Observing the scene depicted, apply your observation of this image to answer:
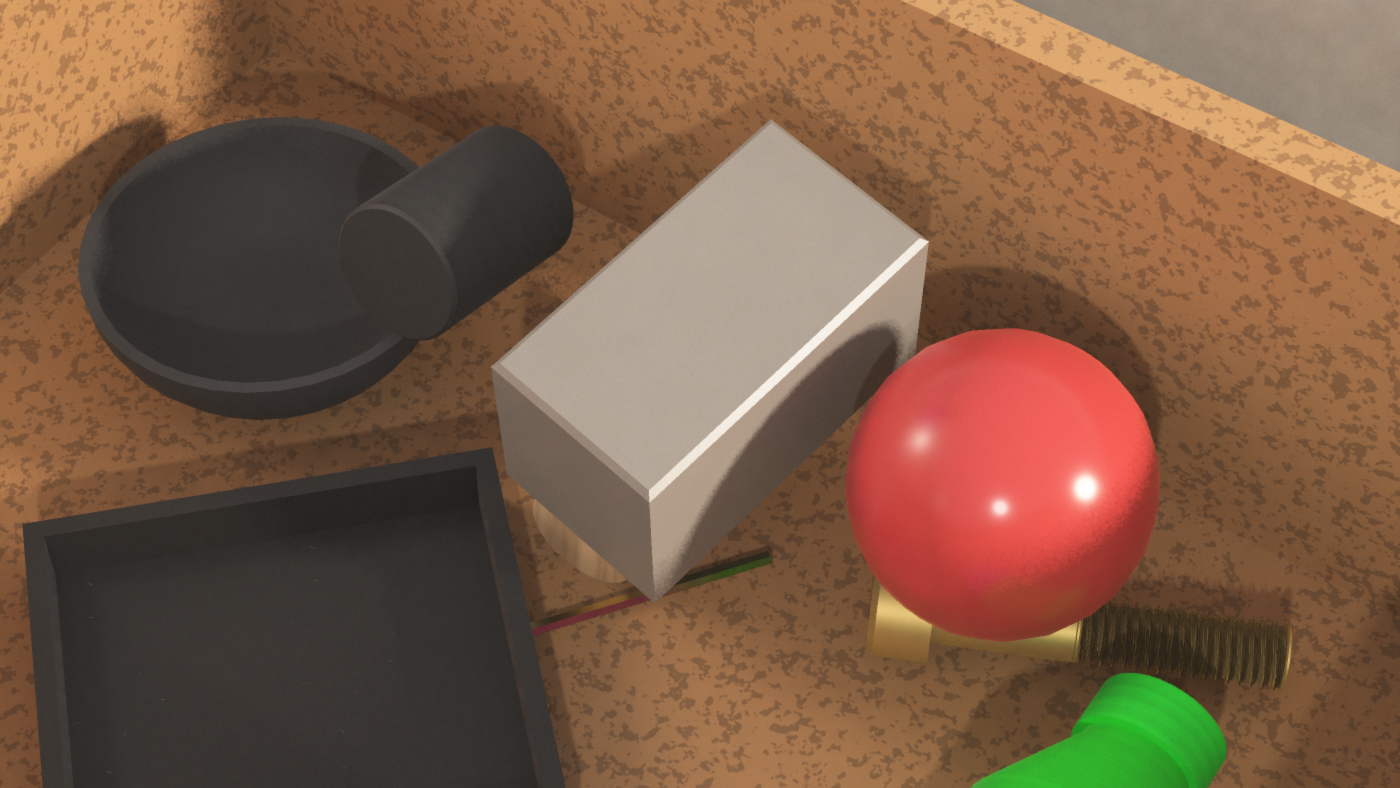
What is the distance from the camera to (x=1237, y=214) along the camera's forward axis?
1.905 ft

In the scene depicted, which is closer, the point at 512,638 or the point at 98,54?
the point at 512,638

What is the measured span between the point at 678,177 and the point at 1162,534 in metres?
0.147

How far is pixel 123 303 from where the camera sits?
2.209 feet

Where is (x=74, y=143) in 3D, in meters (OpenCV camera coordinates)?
(-0.157, -0.063, 0.694)

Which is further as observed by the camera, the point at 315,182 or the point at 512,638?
the point at 315,182

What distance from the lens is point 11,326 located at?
68.9 cm

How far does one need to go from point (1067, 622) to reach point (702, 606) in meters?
0.097

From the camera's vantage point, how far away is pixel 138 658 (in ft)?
2.033

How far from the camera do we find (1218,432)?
24.84 inches

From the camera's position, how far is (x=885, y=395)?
0.581 meters

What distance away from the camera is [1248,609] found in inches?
25.13

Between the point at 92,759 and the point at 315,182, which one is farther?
the point at 315,182

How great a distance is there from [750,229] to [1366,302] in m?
0.130

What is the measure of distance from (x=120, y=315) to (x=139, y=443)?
0.032 metres

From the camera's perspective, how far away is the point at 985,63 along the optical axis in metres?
0.594

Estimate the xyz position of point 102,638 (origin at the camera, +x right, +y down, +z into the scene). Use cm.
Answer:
(-13.5, 5.5, 62.3)

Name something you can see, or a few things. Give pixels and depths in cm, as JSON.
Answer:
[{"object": "cylinder", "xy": [455, 232], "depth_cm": 62.1}, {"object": "block", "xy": [710, 358], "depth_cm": 57.8}]
